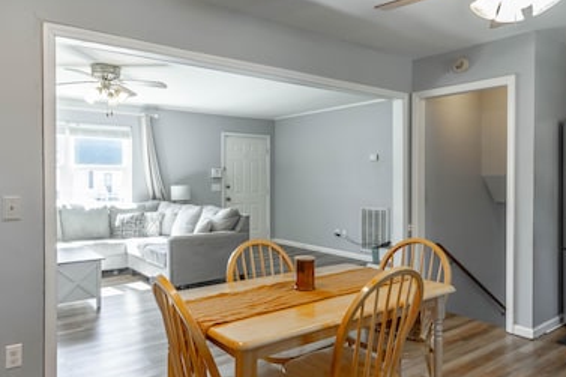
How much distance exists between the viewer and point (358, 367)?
1831 mm

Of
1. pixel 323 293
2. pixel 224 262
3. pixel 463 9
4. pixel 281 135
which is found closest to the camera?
pixel 323 293

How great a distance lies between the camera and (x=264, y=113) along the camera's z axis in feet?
26.7

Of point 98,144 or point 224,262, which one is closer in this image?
point 224,262

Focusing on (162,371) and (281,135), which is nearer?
(162,371)

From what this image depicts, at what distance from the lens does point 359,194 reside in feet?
23.6

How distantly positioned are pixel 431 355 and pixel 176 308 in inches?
59.4

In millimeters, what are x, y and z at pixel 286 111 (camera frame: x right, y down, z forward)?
(68, -1391, 7979)

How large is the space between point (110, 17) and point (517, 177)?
322 cm

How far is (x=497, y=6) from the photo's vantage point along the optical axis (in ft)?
6.21

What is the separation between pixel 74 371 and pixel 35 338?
754mm

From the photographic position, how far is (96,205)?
22.4ft

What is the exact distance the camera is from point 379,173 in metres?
6.87

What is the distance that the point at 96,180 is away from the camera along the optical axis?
7069 millimetres

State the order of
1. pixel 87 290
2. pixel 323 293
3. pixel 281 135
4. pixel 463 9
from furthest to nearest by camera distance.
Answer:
pixel 281 135
pixel 87 290
pixel 463 9
pixel 323 293

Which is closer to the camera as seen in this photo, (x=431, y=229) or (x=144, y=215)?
(x=431, y=229)

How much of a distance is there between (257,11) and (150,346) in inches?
104

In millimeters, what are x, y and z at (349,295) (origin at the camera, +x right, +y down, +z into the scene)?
(321, 511, 2114)

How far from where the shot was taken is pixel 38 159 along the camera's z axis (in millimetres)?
2433

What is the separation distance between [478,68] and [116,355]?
12.3 ft

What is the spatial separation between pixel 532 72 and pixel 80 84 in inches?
197

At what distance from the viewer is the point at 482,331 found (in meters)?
3.69

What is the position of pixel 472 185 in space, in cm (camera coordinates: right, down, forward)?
(211, -3, 482)
